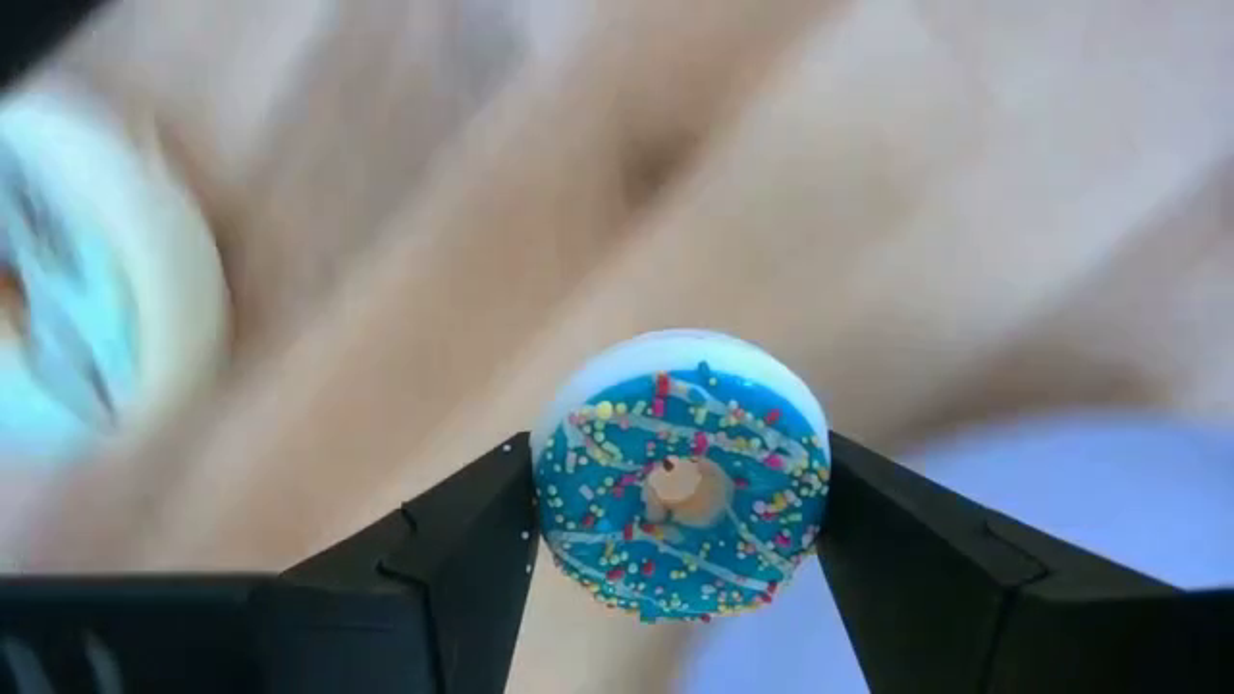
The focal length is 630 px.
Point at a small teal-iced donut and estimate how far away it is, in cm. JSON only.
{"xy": [683, 455], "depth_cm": 8.7}
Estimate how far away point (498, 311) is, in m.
0.156
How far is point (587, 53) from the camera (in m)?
0.133
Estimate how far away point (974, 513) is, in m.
0.073
